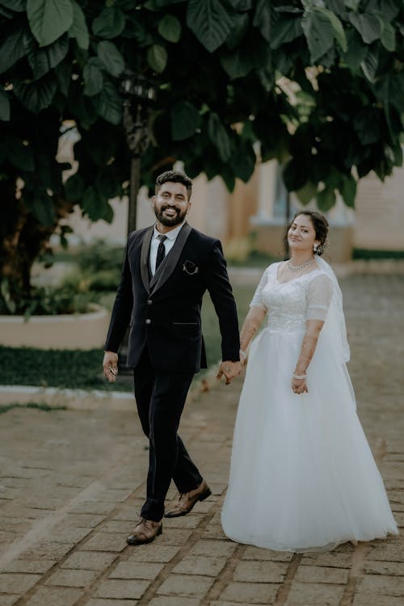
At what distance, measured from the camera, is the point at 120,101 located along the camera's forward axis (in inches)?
463

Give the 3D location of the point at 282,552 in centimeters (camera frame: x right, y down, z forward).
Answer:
(40, 125, 766)

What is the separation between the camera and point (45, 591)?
6.76 metres

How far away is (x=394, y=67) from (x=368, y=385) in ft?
11.1

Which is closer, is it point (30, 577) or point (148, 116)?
point (30, 577)

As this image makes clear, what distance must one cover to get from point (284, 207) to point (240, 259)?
435 centimetres

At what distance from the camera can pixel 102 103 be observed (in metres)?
11.5

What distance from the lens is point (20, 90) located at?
11.1 metres

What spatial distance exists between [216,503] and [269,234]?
106 ft

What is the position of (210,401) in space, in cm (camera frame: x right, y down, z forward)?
(8, 88, 1369)

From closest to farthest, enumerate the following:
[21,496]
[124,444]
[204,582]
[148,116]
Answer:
[204,582], [21,496], [124,444], [148,116]

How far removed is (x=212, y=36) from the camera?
36.0 feet

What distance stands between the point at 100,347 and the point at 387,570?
32.8 ft

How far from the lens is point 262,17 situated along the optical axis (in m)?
11.3

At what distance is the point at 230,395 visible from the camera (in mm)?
14117

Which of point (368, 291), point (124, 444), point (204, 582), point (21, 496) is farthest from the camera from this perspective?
point (368, 291)

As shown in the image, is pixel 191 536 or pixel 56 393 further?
pixel 56 393

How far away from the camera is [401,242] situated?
4382cm

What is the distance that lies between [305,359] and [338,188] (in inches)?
281

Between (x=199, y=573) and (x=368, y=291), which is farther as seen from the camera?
(x=368, y=291)

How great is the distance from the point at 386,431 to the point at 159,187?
480 centimetres

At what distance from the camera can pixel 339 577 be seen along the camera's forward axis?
23.4ft

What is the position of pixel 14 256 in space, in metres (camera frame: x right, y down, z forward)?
(-2.12, -0.52, 17.23)
